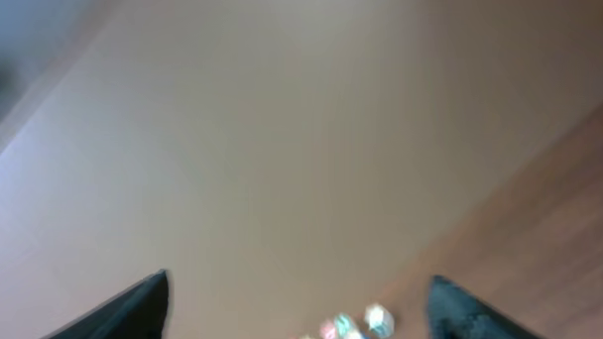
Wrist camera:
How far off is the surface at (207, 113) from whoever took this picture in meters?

Approx. 0.601 m

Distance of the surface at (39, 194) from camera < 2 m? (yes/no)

Yes

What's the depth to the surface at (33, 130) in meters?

Approx. 0.618 m

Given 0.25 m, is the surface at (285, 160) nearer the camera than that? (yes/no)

No

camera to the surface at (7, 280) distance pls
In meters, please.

Approx. 0.696 m

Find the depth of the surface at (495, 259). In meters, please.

Approx. 0.482 m

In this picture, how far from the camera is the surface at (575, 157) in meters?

Approx. 0.511 m

